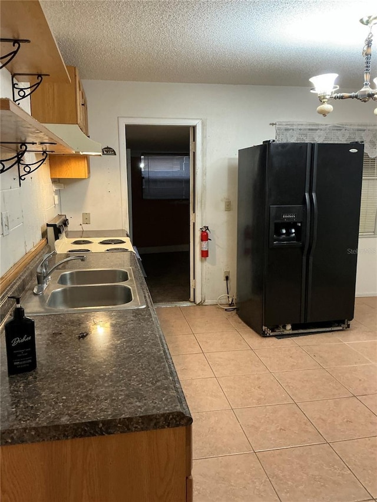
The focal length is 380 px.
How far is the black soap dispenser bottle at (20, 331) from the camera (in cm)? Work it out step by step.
Edges: (16, 296), (22, 373)
True size: about 21.0 cm
Size in the image = sqrt((22 - 16)^2 + (373 - 296)^2) = 77 px
Depth = focal length * true size / size in the image = 380 * 21.0 / 77 = 103.6 cm
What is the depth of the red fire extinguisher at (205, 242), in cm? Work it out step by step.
Edges: (205, 225), (206, 258)
True size: about 36.0 cm
Size in the image = sqrt((206 - 205)^2 + (258 - 225)^2) = 33 px
Depth = focal length * true size / size in the image = 380 * 36.0 / 33 = 414.5 cm
